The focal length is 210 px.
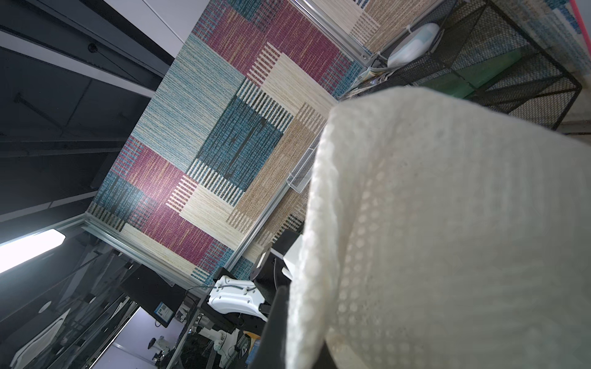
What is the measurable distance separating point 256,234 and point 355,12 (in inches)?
29.77

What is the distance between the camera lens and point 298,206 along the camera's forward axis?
32.82 inches

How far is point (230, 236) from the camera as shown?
32.48 inches

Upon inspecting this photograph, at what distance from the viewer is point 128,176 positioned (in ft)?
2.472

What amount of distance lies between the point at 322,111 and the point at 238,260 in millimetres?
626

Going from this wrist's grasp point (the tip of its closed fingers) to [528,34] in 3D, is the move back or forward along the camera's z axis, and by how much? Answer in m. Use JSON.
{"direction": "forward", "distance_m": 0.274}

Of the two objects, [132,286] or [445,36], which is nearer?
[445,36]

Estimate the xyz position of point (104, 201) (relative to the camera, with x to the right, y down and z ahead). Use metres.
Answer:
(-0.688, 0.065, 0.761)

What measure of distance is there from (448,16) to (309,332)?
1.880ft

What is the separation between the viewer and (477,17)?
0.366 meters

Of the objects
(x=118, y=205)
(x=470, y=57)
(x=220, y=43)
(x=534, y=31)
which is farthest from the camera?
(x=118, y=205)

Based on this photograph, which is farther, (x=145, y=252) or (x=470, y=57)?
(x=145, y=252)

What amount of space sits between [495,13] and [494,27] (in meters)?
0.037

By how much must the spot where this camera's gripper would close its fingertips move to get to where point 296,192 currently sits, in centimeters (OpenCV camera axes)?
(1.8, -1.3, 72.7)

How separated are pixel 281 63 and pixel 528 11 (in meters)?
0.596

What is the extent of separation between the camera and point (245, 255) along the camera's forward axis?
84.4 centimetres

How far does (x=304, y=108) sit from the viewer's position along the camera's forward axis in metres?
0.767

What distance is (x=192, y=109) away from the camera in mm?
734

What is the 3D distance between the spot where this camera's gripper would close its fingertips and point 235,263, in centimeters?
79.5

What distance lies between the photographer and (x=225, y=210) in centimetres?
80.6

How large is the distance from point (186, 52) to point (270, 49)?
28.3 centimetres

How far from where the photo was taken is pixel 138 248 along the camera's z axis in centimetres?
79.7

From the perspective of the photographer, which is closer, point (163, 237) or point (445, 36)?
point (445, 36)

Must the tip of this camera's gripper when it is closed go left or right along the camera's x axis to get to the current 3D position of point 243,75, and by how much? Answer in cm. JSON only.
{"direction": "left", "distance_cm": 17.0}

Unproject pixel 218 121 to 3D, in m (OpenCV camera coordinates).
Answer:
(-0.264, -0.205, 0.748)

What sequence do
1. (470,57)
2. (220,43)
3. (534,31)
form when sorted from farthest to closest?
1. (220,43)
2. (470,57)
3. (534,31)

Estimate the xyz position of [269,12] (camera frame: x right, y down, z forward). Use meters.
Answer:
(-0.076, -0.539, 0.704)
